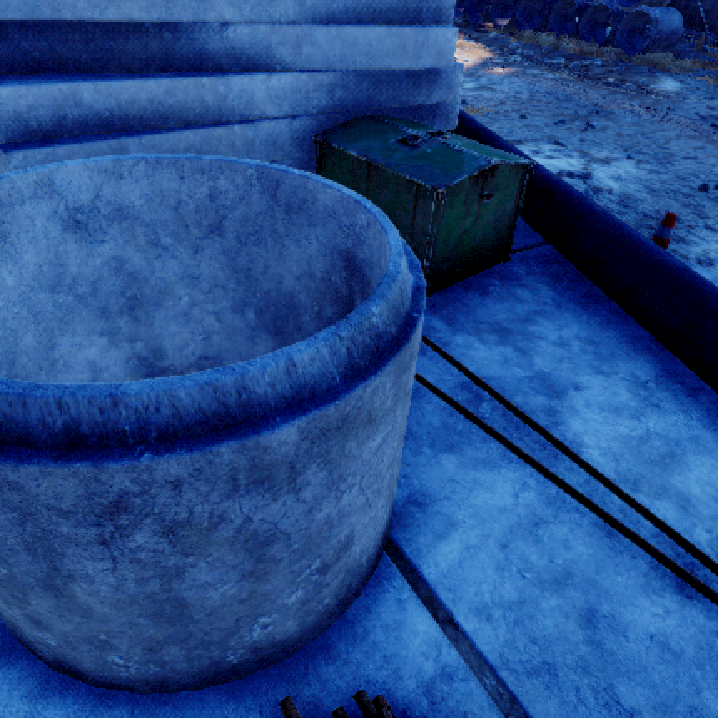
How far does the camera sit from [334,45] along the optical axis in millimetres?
4259

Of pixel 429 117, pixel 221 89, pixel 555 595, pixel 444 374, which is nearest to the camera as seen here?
pixel 555 595

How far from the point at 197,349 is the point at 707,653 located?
265cm

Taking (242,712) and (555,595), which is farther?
(555,595)

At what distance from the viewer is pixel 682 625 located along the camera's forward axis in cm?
205

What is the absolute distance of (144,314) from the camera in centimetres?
263

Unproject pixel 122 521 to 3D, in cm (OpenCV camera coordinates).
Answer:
(-53, 37, 121)

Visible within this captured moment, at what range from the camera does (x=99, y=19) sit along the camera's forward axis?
11.4ft

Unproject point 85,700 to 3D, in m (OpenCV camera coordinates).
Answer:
(-0.91, 1.15, 1.75)

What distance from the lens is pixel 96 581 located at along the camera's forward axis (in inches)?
53.1

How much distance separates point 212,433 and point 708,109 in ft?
37.0

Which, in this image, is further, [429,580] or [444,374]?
[444,374]

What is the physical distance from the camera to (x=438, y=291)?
4087mm

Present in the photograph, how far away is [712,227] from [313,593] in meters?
5.76

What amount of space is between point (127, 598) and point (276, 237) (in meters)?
1.58

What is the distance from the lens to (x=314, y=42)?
4.18 metres

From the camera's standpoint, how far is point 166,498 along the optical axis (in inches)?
47.0

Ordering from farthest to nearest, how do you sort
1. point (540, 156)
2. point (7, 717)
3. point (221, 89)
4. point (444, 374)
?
point (540, 156) → point (221, 89) → point (444, 374) → point (7, 717)

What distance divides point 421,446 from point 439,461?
0.44 ft

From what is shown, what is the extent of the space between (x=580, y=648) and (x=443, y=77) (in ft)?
15.6

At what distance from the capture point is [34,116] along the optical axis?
342 cm

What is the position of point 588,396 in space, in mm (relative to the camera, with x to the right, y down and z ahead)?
(1393, 236, 3180)

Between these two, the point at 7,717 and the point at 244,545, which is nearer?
the point at 244,545
